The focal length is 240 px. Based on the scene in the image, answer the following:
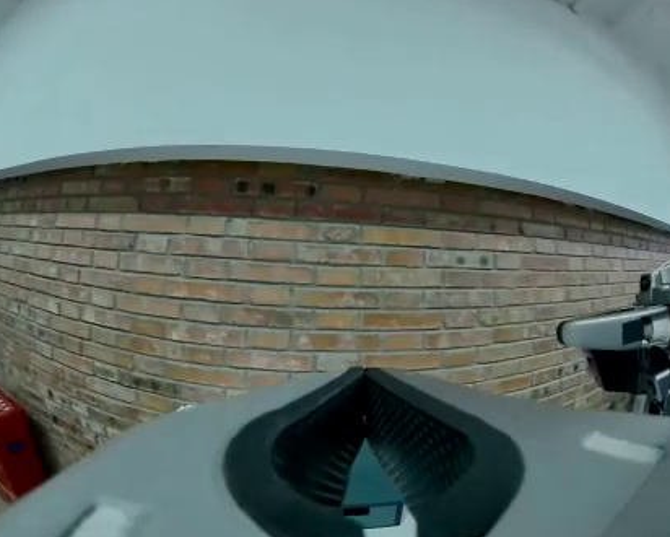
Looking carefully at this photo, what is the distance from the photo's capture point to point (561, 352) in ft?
2.216

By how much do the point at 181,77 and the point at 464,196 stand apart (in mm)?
880

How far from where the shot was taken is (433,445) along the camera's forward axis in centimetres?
6.0

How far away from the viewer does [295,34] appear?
20.08 inches

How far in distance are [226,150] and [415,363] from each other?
74.2cm

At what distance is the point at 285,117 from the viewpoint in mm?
507

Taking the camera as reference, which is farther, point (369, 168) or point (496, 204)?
point (496, 204)

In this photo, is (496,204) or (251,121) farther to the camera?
(496,204)

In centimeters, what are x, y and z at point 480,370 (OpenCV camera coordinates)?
(44.2, 32.3, 65.8)

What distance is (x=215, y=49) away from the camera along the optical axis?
1.636ft

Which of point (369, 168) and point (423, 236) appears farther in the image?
point (423, 236)

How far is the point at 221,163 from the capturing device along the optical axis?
0.633 m

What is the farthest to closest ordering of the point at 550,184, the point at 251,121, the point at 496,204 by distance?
1. the point at 496,204
2. the point at 550,184
3. the point at 251,121

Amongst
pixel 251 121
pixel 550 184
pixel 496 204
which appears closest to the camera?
pixel 251 121

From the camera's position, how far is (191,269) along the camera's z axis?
2.052ft

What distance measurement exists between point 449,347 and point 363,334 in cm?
26.1

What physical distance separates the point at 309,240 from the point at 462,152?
0.457m

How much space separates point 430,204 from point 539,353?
653 mm

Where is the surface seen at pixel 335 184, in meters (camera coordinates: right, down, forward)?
(0.000, -0.230, 0.650)

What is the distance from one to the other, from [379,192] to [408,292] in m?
0.289

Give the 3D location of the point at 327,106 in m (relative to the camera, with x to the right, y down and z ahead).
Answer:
(-0.023, -0.382, 0.512)

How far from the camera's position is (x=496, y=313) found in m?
0.665

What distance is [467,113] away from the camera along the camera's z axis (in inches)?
20.90
